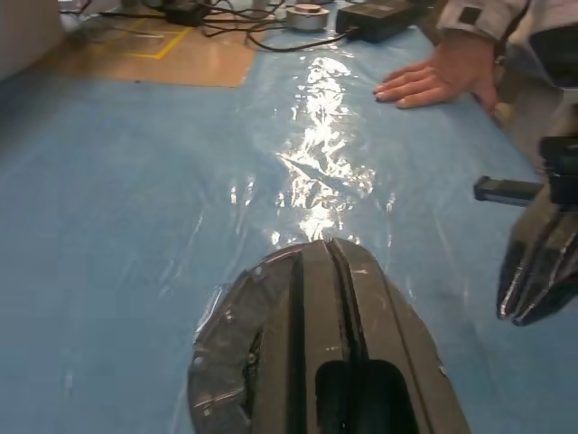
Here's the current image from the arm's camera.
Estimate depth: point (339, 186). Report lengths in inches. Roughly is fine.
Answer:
13 inches
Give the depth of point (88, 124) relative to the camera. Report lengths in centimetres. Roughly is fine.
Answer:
39 centimetres
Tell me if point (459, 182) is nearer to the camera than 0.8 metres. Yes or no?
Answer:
Yes
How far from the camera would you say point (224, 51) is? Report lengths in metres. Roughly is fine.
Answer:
0.59 metres
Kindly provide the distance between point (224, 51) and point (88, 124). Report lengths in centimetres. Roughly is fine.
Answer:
29 centimetres
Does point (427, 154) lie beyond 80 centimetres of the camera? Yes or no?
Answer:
No
